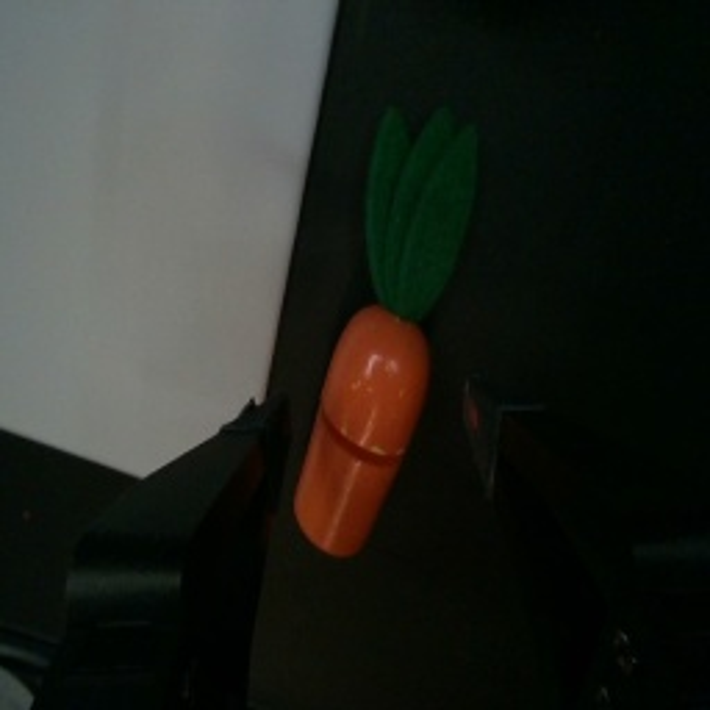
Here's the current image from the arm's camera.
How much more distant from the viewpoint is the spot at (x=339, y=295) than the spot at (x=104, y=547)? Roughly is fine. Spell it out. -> Ten centimetres.
